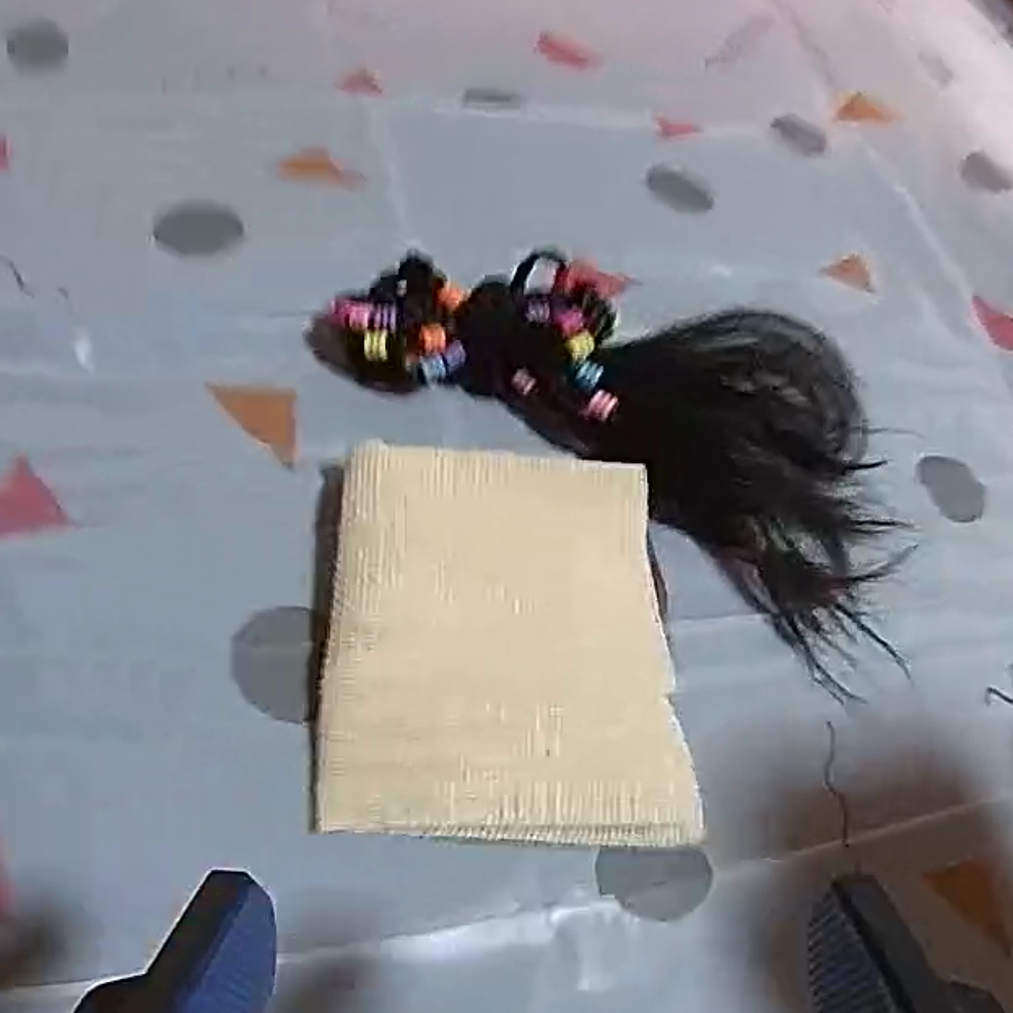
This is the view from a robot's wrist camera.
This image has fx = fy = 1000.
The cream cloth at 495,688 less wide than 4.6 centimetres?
no
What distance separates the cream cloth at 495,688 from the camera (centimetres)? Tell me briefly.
Estimated at 23.3 centimetres.
